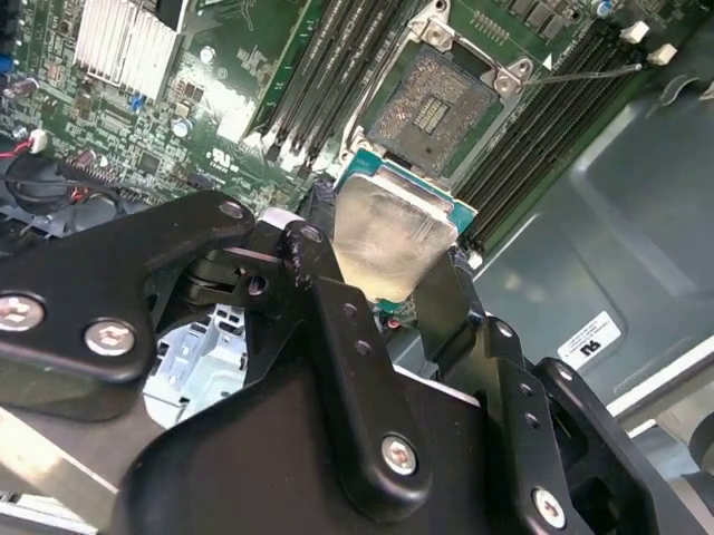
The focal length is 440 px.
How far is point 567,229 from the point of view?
0.25 m

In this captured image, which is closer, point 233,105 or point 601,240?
point 601,240

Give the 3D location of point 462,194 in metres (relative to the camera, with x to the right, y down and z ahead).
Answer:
(0.068, -0.045, 0.278)

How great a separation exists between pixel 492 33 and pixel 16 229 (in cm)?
29.4

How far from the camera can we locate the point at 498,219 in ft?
0.94

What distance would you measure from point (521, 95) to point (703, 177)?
9.7cm

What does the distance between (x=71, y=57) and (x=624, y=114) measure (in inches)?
12.10

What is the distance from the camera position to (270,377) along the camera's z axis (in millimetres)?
74

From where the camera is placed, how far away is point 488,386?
96mm

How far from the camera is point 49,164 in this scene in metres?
0.27

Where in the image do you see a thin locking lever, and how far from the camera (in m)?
(580, 77), 0.235 m

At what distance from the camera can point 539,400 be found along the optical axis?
92 mm

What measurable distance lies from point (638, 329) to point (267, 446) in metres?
0.18

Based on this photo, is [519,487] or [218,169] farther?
[218,169]

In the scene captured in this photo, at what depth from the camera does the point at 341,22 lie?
224 mm

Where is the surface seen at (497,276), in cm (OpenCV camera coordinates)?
(9.3, 0.7, 28.9)

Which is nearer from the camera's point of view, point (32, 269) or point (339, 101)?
point (32, 269)

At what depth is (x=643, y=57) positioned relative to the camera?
22.2cm
